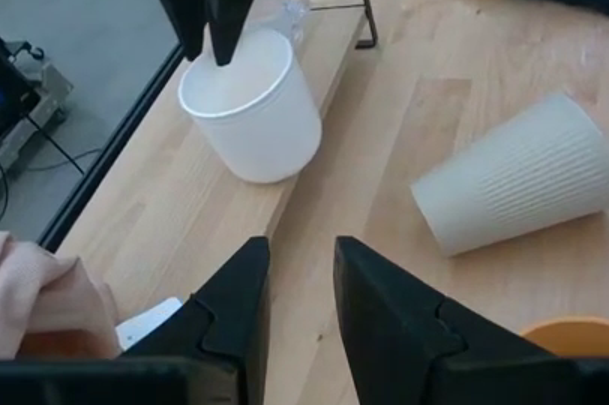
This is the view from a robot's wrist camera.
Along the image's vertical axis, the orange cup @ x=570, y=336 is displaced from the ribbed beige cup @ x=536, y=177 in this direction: down.
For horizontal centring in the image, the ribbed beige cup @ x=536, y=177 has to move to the left.
